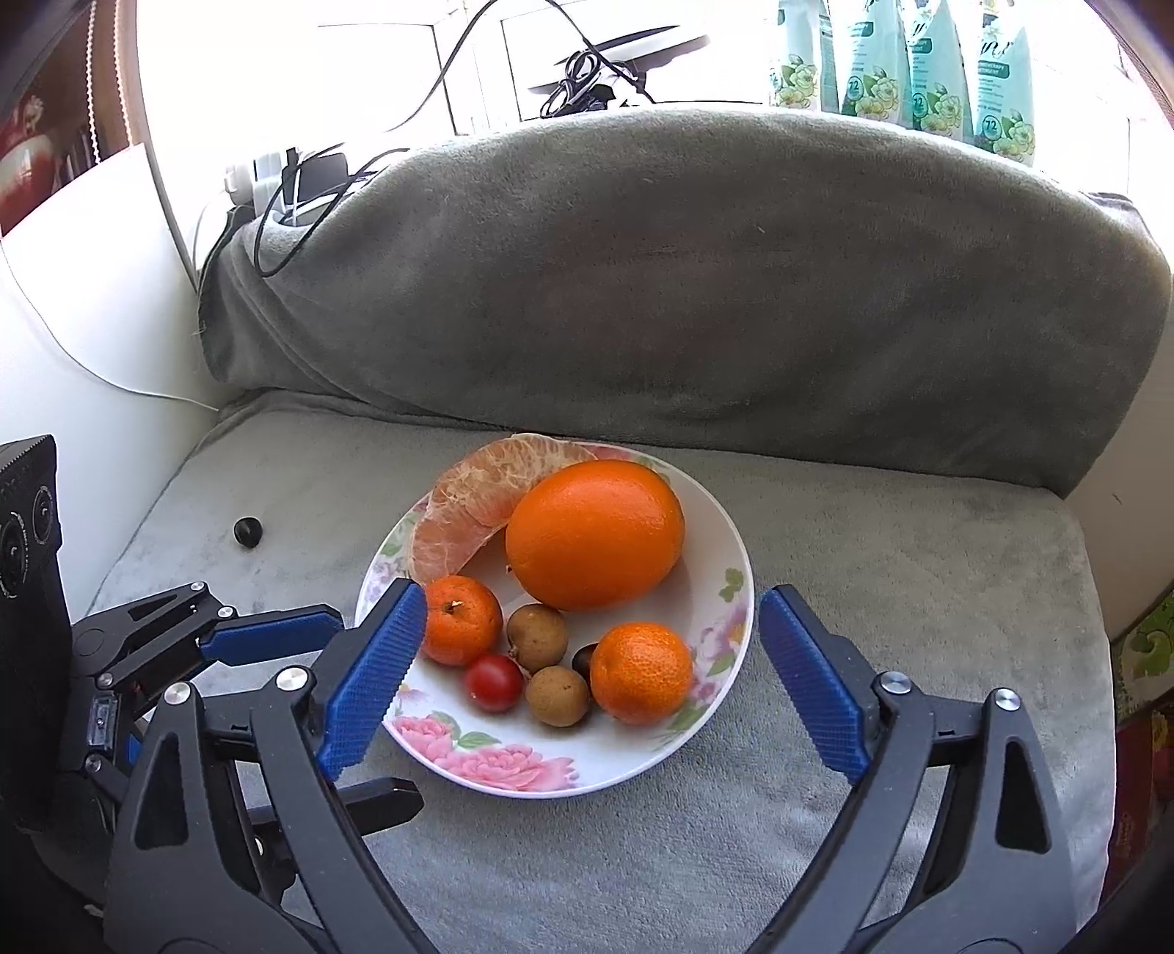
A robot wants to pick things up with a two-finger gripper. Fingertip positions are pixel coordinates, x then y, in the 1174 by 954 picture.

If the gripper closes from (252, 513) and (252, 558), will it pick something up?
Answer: Yes

